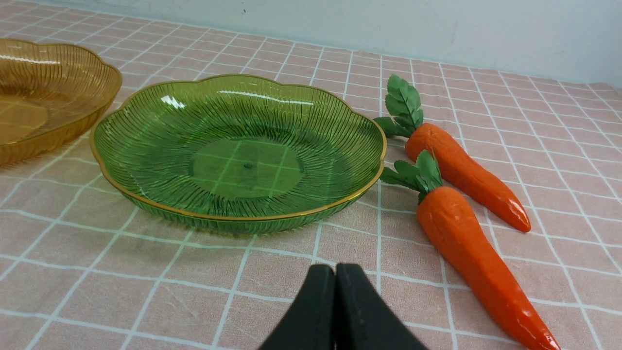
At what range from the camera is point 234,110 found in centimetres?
48.4

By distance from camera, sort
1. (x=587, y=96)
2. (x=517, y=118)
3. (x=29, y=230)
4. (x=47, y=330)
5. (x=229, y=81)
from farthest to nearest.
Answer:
(x=587, y=96) > (x=517, y=118) > (x=229, y=81) > (x=29, y=230) > (x=47, y=330)

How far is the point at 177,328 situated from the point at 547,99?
0.600 m

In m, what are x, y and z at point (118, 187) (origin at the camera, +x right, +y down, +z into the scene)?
(-0.139, 0.003, 0.305)

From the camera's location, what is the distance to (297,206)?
374 millimetres

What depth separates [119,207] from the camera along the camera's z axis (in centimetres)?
35.1

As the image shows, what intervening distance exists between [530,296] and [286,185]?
0.215 m

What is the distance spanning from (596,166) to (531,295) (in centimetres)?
25.1

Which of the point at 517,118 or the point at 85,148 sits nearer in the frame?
the point at 85,148

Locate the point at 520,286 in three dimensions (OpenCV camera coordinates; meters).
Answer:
(0.150, 0.077, 0.331)

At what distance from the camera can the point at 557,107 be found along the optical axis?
2.046 ft

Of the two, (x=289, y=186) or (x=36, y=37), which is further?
(x=36, y=37)

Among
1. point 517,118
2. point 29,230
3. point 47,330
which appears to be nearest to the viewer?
point 47,330

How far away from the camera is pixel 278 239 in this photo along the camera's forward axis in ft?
1.115

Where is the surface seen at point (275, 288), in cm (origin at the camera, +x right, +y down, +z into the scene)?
(-3.0, 7.2, 30.1)

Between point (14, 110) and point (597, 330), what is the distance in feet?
1.801

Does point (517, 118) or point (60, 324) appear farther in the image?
point (517, 118)

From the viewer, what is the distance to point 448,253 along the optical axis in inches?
13.20

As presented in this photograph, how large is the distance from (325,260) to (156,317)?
0.399ft

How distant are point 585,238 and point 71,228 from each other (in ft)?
1.379

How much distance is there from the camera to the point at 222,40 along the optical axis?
27.69 inches

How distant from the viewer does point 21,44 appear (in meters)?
0.499

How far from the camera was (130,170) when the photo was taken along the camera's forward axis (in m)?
0.375
